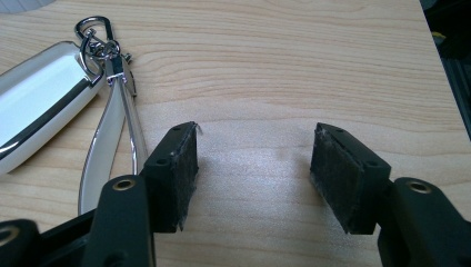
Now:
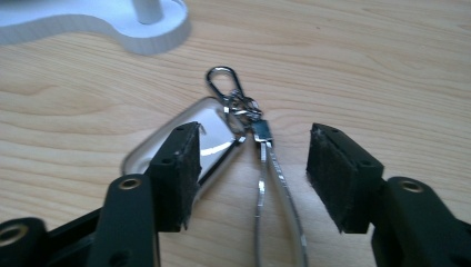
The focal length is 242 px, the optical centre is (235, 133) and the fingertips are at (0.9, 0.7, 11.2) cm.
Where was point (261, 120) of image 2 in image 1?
[117, 58]
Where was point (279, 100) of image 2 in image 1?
[155, 44]
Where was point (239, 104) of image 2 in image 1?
[105, 49]
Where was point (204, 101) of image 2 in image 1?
[60, 47]
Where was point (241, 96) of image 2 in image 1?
[108, 41]
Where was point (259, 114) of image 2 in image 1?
[120, 54]
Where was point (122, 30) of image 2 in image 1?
out of view
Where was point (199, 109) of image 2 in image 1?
[56, 56]
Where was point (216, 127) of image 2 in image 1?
[71, 72]
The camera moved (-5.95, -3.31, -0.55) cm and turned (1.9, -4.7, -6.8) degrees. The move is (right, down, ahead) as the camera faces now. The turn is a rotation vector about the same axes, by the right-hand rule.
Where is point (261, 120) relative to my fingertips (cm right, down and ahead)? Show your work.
Match in image 1: (117, 58)
Lens distortion: small
Without the rotation = (117, 58) rotated by (-1.9, 4.7, 6.8) degrees = (150, 57)
Disparity in x = 150 - 261 = -111 px
Pixels from centre = 150 - 235 = -85 px
Depth = (focal length * move right - pixels from centre * move ahead) / disparity = (242 * (-5.95) - (-85) * (-0.55)) / (-111) = (-1439.9 - 46.75) / (-111) = -1486.65 / (-111) = 13.4 cm
Right of the camera = (x - centre x) * depth / focal length = (261 - 235) * 13.4 / 242 = 1.4 cm
Down from the camera = (y - centre y) * depth / focal length = (120 - 133) * 13.4 / 242 = -0.7 cm
From the fingertips = (right, down, depth) - fingertips = (1.4, -0.7, 13.4) - (0.9, 0.7, 11.2) = (0.5, -1.4, 2.2) cm
Between the fingers? no
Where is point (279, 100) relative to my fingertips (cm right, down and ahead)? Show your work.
Match in image 1: (155, 44)
Lens distortion: small
Without the rotation = (155, 44) rotated by (-1.9, 4.7, 6.8) degrees = (187, 47)
Disparity in x = 187 - 279 = -92 px
Pixels from centre = 187 - 235 = -48 px
Depth = (focal length * move right - pixels from centre * move ahead) / disparity = (242 * (-5.95) - (-48) * (-0.55)) / (-92) = (-1439.9 - 26.4) / (-92) = -1466.3 / (-92) = 15.9 cm
Right of the camera = (x - centre x) * depth / focal length = (279 - 235) * 15.9 / 242 = 2.9 cm
Down from the camera = (y - centre y) * depth / focal length = (100 - 133) * 15.9 / 242 = -2.2 cm
From the fingertips = (right, down, depth) - fingertips = (2.9, -2.2, 15.9) - (0.9, 0.7, 11.2) = (2.0, -2.9, 4.7) cm
Between the fingers? no
